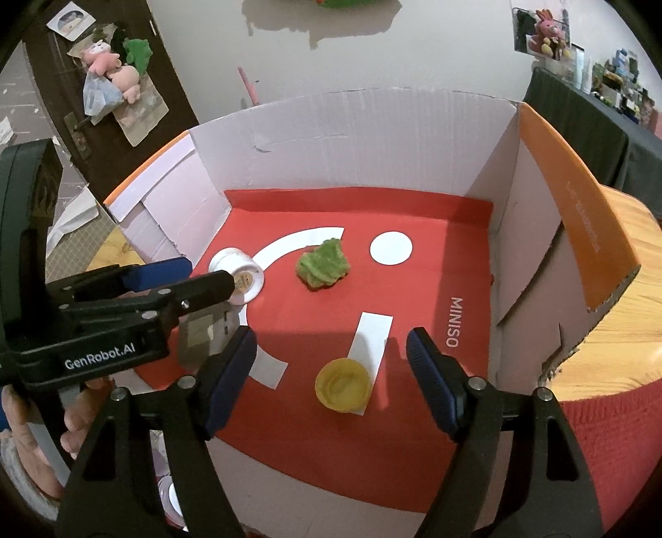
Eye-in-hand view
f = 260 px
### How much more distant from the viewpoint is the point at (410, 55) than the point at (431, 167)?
The gap is 0.595 m.

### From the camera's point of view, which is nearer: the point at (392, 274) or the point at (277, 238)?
The point at (392, 274) is closer to the camera.

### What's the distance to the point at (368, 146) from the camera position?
0.169 m from the camera.

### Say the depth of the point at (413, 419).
The point at (413, 419) sits about 0.111 m away.

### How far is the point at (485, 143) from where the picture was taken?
It's 0.129 m away.

